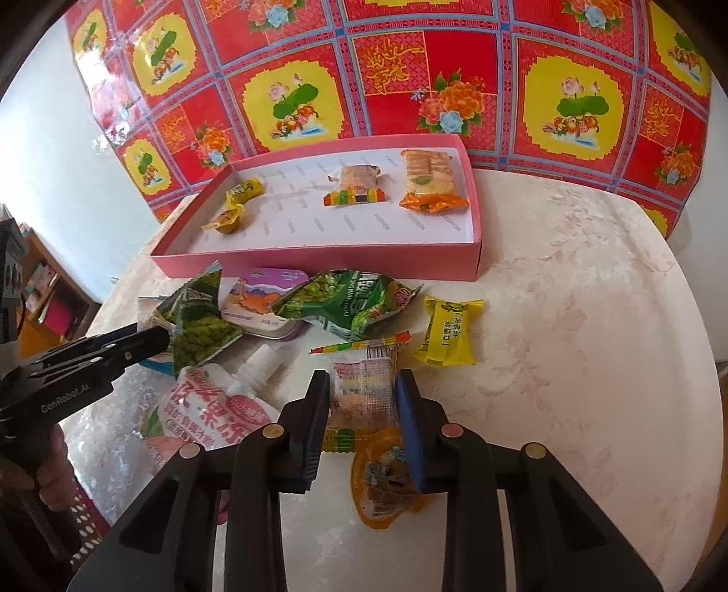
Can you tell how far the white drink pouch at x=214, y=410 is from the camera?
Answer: 0.116 m.
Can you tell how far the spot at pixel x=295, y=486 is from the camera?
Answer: 0.064 m.
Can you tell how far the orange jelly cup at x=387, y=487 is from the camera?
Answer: 0.091 m.
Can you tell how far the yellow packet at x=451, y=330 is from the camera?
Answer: 0.130 m.
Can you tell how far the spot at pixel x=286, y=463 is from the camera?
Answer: 0.068 m.
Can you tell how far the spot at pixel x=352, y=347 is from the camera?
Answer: 0.125 m.
